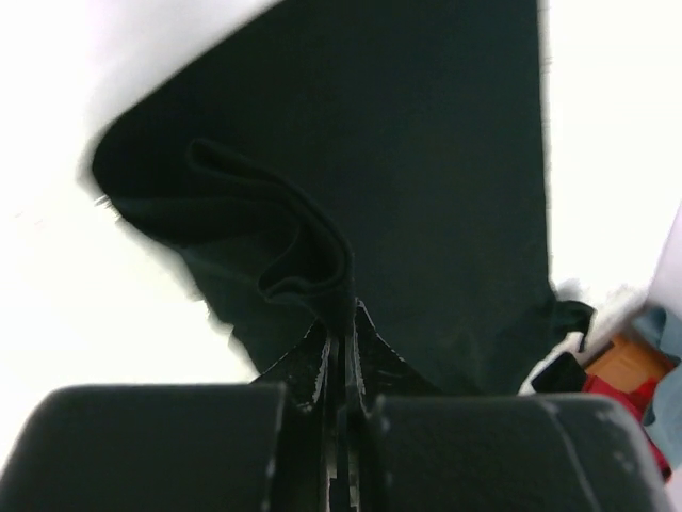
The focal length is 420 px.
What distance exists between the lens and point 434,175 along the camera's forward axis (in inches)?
11.08

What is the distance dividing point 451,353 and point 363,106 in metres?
0.300

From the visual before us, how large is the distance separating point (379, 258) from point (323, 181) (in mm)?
84

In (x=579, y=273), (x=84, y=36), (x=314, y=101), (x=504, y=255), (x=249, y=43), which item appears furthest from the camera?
(x=579, y=273)

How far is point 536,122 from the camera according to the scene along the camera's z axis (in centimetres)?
31.1

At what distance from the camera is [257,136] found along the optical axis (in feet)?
0.670

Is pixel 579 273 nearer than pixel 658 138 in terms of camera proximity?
No

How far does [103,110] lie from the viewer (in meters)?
0.172

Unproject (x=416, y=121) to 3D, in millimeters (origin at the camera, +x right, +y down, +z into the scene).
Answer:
(41, -81, 248)

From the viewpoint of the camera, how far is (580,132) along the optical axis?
0.357 metres

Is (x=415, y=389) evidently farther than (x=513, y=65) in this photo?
No

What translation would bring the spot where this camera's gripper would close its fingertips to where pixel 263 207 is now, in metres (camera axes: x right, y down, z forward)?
(-0.037, -0.042, 0.043)

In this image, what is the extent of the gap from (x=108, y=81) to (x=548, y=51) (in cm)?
27.0

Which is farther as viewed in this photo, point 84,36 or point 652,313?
point 652,313

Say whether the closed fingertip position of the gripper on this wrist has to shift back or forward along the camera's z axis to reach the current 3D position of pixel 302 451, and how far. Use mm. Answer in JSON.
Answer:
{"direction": "back", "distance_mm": 98}

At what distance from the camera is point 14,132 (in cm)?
16.2

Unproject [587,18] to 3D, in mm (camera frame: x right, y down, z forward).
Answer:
(167, -166, 286)

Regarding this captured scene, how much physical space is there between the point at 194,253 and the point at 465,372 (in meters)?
0.370

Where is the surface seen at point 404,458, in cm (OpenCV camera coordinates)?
(0.4, 1.5, 3.1)

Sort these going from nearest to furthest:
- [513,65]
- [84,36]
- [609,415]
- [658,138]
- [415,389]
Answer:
1. [609,415]
2. [415,389]
3. [84,36]
4. [513,65]
5. [658,138]

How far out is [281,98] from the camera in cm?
20.0

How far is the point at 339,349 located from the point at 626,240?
22.67 inches

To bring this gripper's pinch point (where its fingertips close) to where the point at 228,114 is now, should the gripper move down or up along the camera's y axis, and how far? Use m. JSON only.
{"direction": "up", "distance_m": 0.085}

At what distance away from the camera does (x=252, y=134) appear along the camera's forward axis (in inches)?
7.98

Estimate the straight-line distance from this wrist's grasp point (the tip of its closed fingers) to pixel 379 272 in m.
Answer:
0.160

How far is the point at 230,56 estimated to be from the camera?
0.181 m

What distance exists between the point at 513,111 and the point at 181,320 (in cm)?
26.1
